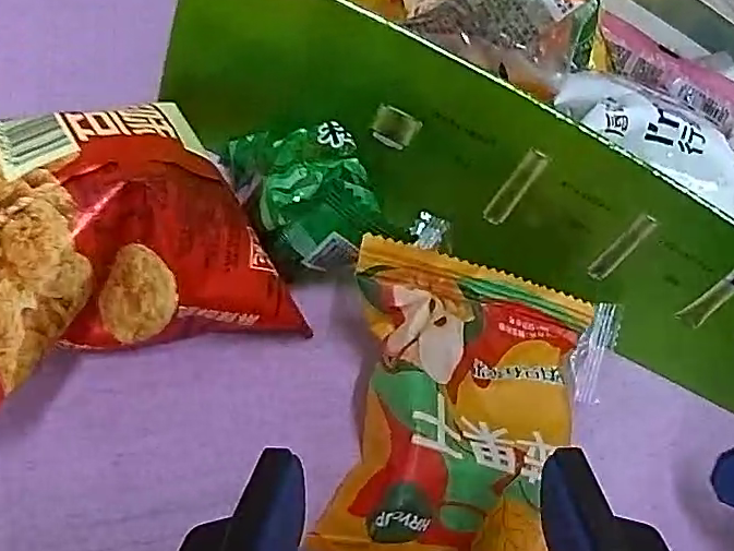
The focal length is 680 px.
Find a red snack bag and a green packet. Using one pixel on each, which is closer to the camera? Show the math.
Red snack bag: pixel (71, 235), depth ≈ 12.2 cm
Green packet: pixel (307, 192), depth ≈ 16.0 cm
Depths: 12.2 < 16.0
Closer to the camera: red snack bag
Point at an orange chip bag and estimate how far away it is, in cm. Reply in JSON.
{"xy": [452, 463], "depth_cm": 14.9}
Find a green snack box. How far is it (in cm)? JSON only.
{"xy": [529, 224], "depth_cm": 19.5}
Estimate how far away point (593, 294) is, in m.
0.209
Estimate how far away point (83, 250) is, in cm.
12.5
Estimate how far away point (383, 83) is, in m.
0.173
